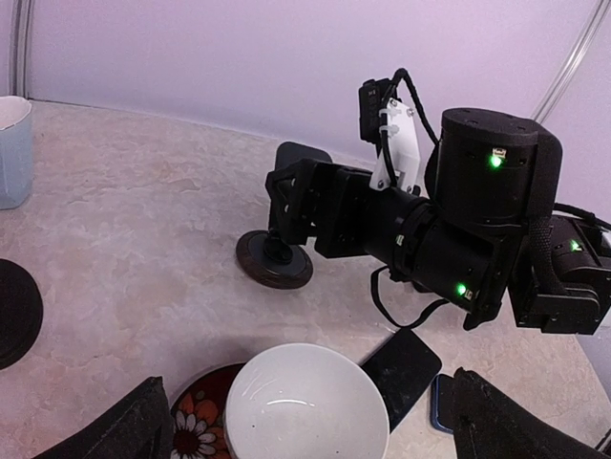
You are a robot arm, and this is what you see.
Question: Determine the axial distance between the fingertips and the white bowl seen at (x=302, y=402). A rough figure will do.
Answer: ~10 centimeters

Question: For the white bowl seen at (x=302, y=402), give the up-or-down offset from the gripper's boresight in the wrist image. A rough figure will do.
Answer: 14 centimeters down

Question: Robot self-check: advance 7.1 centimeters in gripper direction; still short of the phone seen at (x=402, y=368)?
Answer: Yes

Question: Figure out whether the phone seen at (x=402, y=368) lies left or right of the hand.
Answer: Right

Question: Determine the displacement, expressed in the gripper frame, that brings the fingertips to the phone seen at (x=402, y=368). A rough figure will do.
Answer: 10 centimeters right, 20 centimeters down, 17 centimeters forward

